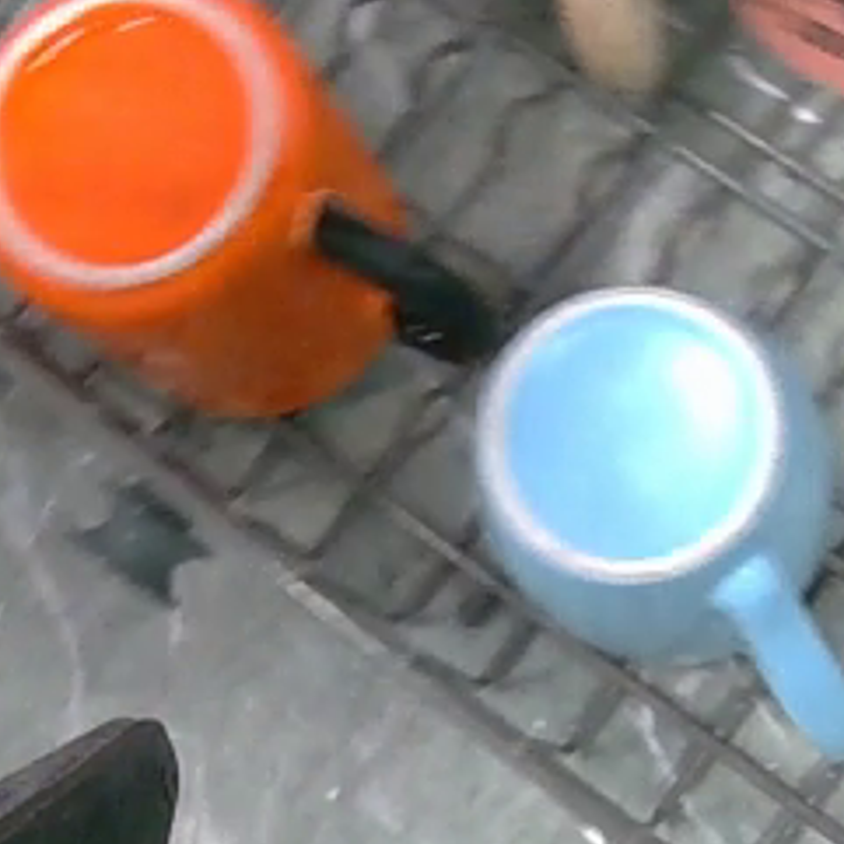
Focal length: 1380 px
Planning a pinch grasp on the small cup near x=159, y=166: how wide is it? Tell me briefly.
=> The true width of the small cup near x=159, y=166 is 79 millimetres.
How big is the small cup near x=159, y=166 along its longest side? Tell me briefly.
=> In real life, the small cup near x=159, y=166 is about 114 millimetres long.
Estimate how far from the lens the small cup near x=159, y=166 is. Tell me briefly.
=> The camera is separated from the small cup near x=159, y=166 by 299 millimetres.
